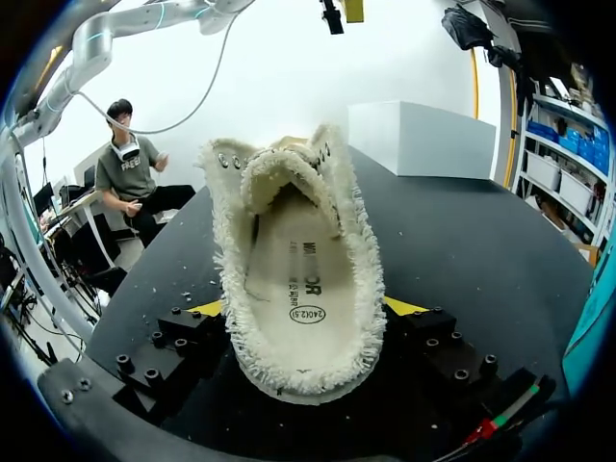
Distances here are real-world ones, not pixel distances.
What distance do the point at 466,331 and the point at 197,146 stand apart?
1.77 meters

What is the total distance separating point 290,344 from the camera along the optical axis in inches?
2.98

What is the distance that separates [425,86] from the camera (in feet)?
3.72

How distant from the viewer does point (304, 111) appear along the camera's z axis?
1.29 m

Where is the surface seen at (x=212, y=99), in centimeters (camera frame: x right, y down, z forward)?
(-73.2, -97.3, 117.2)

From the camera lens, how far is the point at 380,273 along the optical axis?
0.260 feet

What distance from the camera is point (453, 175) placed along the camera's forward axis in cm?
34.6

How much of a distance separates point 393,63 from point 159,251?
5.748 feet

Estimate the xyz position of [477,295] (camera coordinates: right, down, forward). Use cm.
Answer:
(13.0, 5.2, 11.1)

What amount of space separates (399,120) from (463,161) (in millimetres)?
184

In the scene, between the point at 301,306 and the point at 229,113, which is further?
the point at 229,113

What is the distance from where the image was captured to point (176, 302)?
4.92 inches

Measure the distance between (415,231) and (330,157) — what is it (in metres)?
0.13

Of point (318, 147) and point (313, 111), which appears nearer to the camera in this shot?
point (318, 147)

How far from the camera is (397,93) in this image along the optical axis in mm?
1199

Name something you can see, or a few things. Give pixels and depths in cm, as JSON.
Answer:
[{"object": "shoe", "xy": [299, 242], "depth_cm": 13.8}]

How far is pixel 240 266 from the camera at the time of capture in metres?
0.09

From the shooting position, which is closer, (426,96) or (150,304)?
(150,304)
